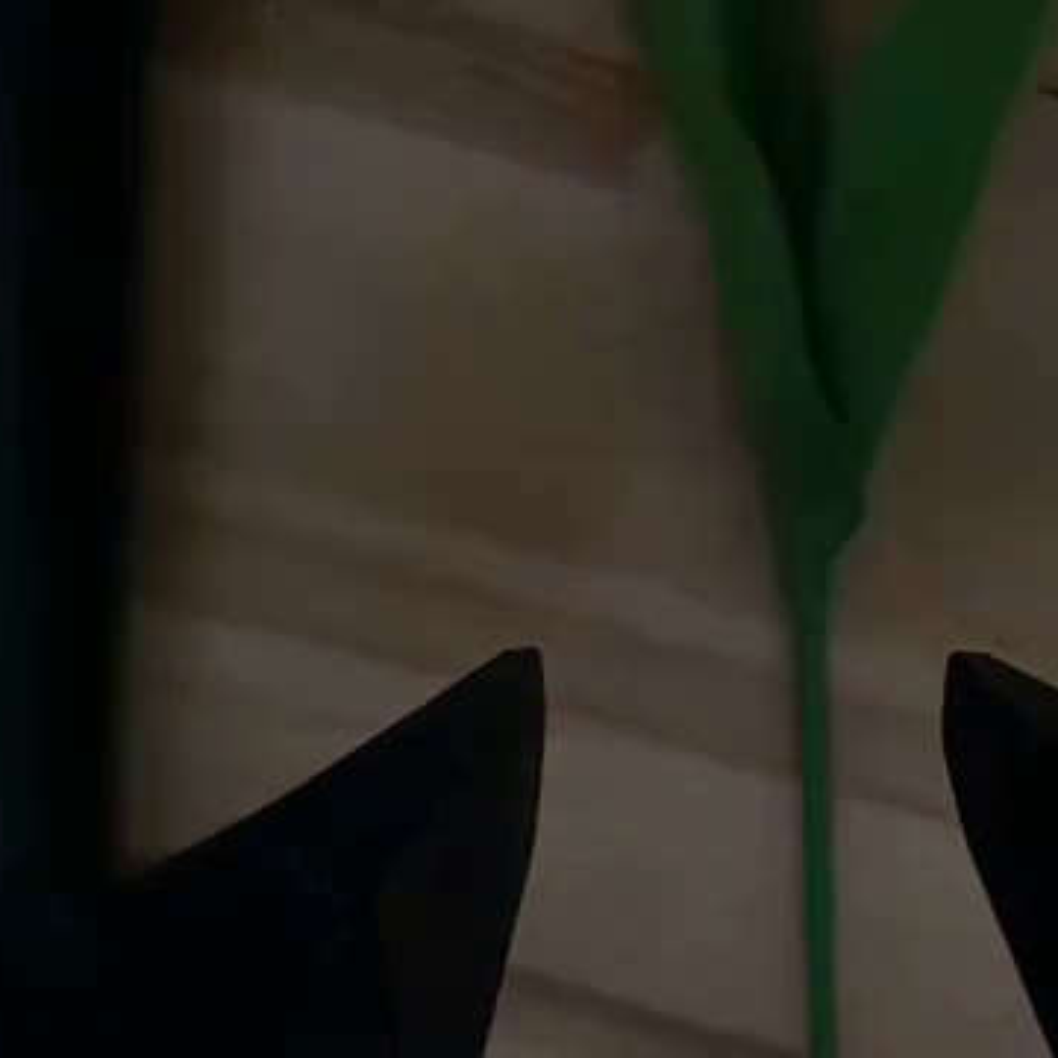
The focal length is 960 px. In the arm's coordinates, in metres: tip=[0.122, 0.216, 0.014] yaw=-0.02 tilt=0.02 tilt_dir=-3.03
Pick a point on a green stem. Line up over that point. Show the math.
Green stem: pixel (812, 736)
Spot straight below the gripper: (745, 619)
Offset right in the picture ~ 0.010 m
Offset up in the picture ~ -0.018 m
Picture right, in the arm's axes = (cos(yaw), sin(yaw)) = (cos(-0.02), sin(-0.02)) = (1.000, -0.020)
Picture up, in the arm's axes = (-sin(yaw), cos(yaw)) = (0.020, 1.000)
Move = offset right * picture right + offset up * picture up = 0.010 * (1.000, -0.020) + (-0.018) * (0.020, 1.000) = (0.010, -0.018) m
New position = tip + move = (0.122, 0.216) + (0.010, -0.018) = (0.132, 0.198) m
Length of the move = sqrt(0.010**2 + (-0.018)**2) = 0.021 m
Lined up already (within 0.02 m)? 0.021 >= 0.02, so no
